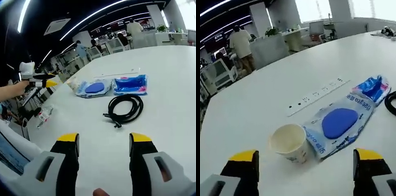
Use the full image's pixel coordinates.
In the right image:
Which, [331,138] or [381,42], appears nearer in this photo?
[331,138]

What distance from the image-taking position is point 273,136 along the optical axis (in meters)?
0.22

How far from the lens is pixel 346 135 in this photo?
0.26 meters

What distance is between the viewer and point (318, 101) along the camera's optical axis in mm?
393

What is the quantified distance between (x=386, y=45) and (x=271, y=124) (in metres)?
1.01

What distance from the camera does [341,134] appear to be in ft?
0.85

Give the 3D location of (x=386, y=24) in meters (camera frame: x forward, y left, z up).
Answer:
(1.410, -1.644, 1.424)

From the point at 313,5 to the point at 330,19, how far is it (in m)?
0.90

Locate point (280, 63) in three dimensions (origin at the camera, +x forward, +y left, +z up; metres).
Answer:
(0.821, 0.129, 0.251)

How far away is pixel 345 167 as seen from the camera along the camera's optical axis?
0.668ft

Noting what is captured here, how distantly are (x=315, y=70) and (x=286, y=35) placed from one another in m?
3.14

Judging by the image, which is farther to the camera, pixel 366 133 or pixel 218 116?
pixel 218 116

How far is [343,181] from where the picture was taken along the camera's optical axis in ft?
0.59

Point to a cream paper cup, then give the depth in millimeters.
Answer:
(289, 141), 242 millimeters

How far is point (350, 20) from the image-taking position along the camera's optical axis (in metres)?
2.10

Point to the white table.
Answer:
(263,106)

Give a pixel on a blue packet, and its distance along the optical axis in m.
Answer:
[371, 85], 0.339 m

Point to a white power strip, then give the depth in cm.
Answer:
[316, 94], 42.5 cm

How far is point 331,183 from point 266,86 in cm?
50.5

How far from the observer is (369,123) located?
0.875ft

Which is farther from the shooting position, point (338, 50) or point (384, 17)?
point (384, 17)
